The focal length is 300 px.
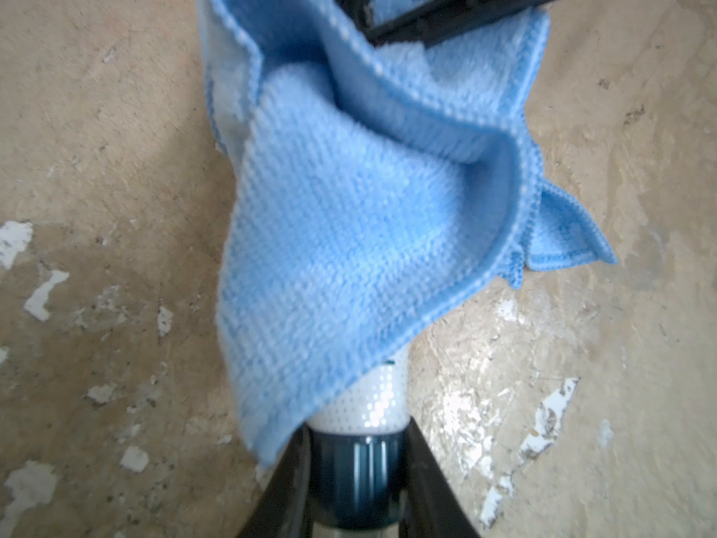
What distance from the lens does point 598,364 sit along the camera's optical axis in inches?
4.68

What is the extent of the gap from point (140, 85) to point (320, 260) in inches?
4.81

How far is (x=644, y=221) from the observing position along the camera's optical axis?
0.450 feet

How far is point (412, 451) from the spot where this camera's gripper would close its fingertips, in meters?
0.032

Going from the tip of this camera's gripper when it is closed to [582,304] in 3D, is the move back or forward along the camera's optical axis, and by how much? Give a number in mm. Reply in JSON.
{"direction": "forward", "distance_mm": 28}

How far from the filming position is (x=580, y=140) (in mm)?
144

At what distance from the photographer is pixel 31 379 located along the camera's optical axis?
0.096 m

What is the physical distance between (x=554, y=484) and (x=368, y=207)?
0.380 ft

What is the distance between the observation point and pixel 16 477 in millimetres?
90

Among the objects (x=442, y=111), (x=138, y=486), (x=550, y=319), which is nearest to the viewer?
(x=442, y=111)

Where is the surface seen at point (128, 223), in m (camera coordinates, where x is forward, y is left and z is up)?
(0.110, 0.084, 0.016)

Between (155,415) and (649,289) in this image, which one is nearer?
(155,415)

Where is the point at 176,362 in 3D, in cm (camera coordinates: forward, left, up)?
(10.2, 6.1, -2.9)

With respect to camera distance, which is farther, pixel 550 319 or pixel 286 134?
pixel 550 319

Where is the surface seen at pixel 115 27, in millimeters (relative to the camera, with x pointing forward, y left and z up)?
(128, 104, 97)

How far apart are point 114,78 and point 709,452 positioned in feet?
0.899

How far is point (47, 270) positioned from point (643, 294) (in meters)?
0.231

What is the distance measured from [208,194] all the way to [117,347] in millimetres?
58

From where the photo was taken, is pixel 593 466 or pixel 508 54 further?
pixel 593 466

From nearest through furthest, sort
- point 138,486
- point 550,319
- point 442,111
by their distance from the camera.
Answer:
point 442,111
point 138,486
point 550,319

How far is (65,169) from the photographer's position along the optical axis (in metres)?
0.112

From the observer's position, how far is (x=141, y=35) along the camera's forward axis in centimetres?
12.9

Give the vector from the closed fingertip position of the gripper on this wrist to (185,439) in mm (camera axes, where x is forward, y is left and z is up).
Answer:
(1, 56, -2)

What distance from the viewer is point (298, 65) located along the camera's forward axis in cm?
6.4

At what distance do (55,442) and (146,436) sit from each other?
26 millimetres

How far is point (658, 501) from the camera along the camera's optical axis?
4.32 inches

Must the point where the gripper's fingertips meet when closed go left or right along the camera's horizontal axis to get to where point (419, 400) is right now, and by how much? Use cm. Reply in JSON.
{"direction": "right", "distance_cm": 2.1}
